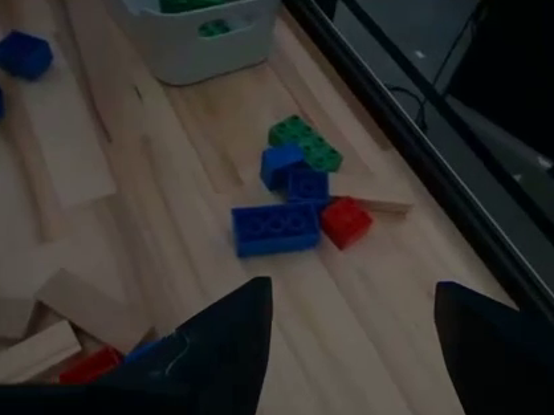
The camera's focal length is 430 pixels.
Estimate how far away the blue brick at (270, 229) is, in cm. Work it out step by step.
Physical size ≈ 6.6 cm
Edge pixels: (233, 233), (319, 225)
Apparent size = √((319 − 233)² + (233 − 225)²) = 86 px
Distance from the camera = focal length × physical size ÷ apparent size = 430 × 6.6 ÷ 86 = 33.0 cm
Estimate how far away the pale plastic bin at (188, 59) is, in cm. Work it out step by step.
Physical size ≈ 14.0 cm
Edge pixels: (125, 33), (272, 33)
Apparent size = 272 − 125 = 147 px
Distance from the camera = focal length × physical size ÷ apparent size = 430 × 14.0 ÷ 147 = 41.0 cm
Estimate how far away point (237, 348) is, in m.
0.076
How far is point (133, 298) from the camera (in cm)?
30.2
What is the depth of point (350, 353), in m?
0.312
